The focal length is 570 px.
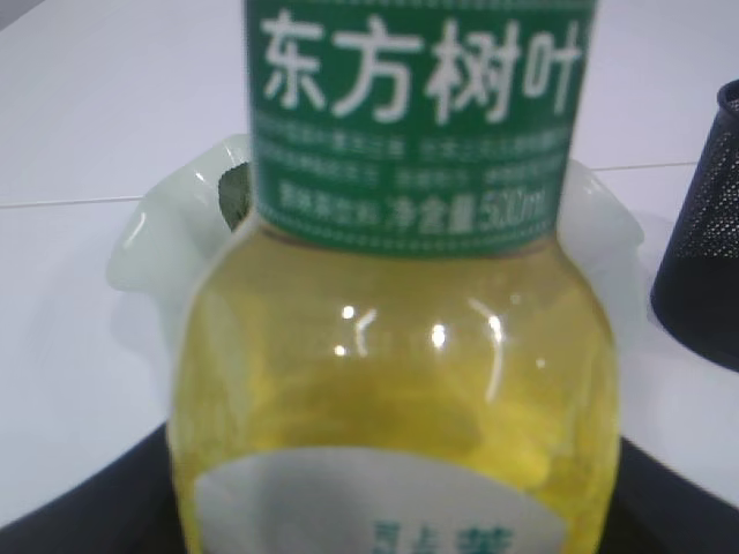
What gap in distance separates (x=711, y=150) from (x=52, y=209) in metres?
0.360

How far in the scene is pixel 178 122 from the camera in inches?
18.34

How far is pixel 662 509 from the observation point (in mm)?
70

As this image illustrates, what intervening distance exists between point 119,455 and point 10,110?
1.305ft

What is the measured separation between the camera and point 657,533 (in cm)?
6.5

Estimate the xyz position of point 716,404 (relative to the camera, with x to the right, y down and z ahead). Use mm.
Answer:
(141, 60, 234)

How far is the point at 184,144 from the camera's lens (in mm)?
432

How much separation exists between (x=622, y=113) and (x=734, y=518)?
18.31 inches

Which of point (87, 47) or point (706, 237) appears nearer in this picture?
point (706, 237)

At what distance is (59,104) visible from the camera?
496mm

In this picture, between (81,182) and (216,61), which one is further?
(216,61)

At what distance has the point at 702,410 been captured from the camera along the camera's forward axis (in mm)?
232

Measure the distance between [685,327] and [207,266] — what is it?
21.6 centimetres

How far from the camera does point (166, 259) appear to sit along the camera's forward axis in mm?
238

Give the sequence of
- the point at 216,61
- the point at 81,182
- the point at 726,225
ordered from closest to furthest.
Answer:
1. the point at 726,225
2. the point at 81,182
3. the point at 216,61

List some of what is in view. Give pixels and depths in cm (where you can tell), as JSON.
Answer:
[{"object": "pen holder", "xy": [703, 278], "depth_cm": 24.3}, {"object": "bottle", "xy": [393, 347]}, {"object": "plate", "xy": [151, 230], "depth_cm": 24.6}]

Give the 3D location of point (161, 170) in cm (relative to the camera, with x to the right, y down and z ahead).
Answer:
(-14.6, -6.2, 40.0)

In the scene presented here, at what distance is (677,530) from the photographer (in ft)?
0.215
